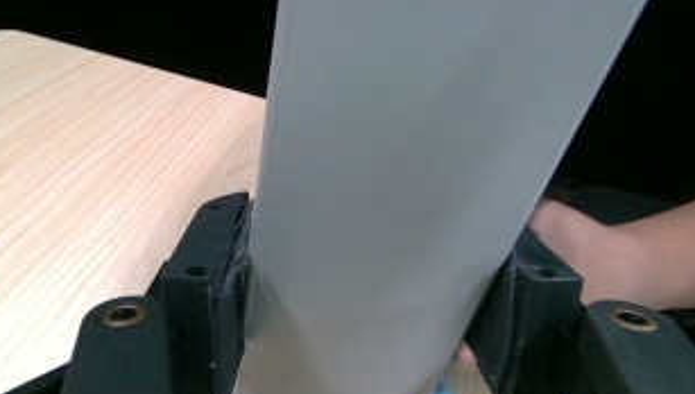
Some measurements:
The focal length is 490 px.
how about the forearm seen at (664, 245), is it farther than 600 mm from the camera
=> no
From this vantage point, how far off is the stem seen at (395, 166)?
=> 73 mm
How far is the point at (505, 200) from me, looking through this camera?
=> 77 mm
